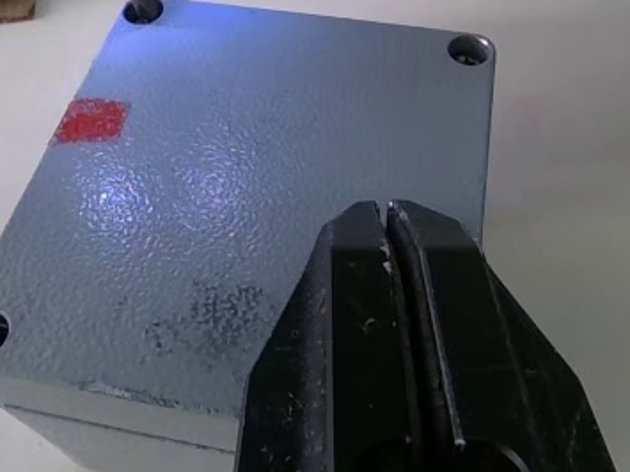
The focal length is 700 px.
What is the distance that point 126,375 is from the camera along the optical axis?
0.324ft

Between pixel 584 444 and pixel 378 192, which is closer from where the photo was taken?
pixel 584 444

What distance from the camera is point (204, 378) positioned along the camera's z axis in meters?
0.098

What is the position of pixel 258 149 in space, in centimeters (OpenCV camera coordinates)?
(-0.9, -1.5, 11.8)

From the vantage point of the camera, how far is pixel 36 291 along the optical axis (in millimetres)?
106

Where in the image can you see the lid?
(256, 192)

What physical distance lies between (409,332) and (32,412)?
0.069 m

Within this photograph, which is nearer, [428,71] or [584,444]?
[584,444]

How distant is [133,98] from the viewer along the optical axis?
125mm

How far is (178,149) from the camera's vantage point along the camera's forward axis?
0.119 m

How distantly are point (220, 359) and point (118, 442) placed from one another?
1.32 inches

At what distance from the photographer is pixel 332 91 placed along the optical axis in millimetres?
125

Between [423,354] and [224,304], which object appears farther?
[224,304]

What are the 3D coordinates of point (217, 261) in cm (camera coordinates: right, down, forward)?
(-1.5, 0.4, 10.8)

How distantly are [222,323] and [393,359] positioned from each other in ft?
0.135

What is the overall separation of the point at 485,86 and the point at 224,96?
4.7 cm

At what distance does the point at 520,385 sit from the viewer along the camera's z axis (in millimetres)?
65

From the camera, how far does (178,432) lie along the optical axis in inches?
4.18
